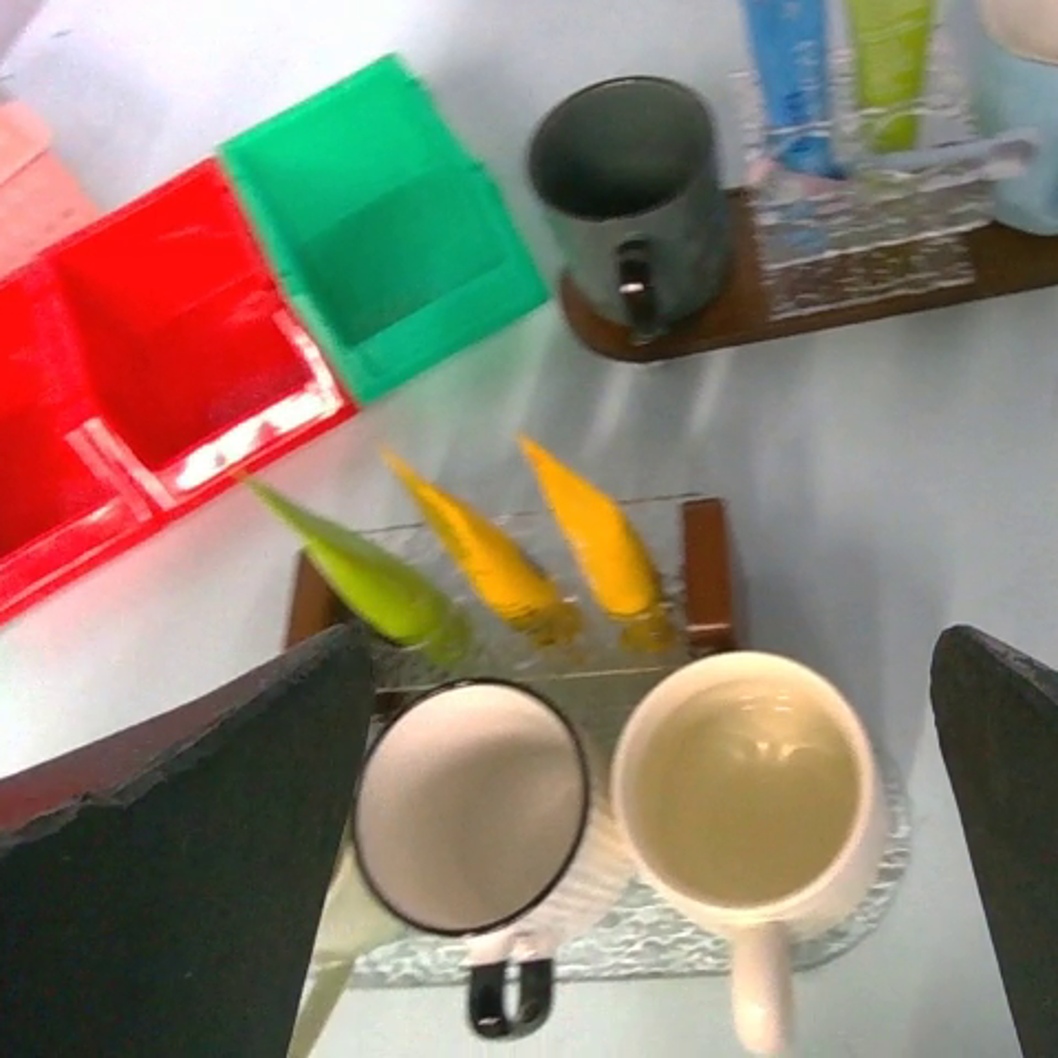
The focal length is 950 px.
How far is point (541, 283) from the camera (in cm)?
51.0
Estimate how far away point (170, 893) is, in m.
0.088
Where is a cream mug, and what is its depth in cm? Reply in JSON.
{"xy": [490, 849], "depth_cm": 36.2}
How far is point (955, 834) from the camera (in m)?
0.381
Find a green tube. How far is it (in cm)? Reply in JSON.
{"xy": [887, 54], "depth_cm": 40.9}
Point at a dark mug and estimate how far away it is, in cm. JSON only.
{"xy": [620, 153], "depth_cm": 47.0}
